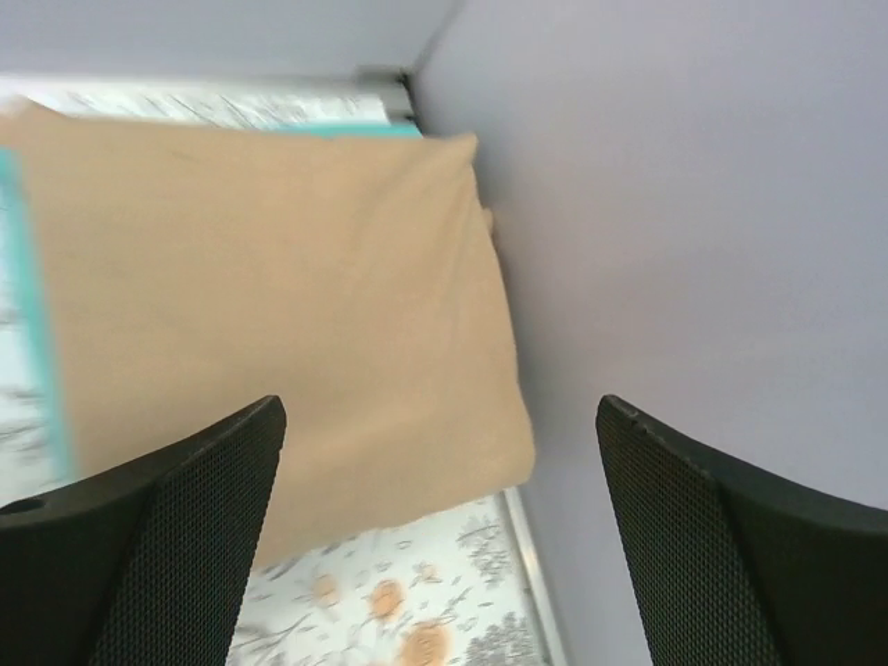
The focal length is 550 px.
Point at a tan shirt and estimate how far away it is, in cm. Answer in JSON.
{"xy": [278, 305], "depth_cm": 25.9}
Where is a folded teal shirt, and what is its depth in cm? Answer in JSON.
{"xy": [31, 347], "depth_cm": 25.2}
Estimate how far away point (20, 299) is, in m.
0.256
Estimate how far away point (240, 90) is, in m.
0.334
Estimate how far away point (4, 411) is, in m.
0.245
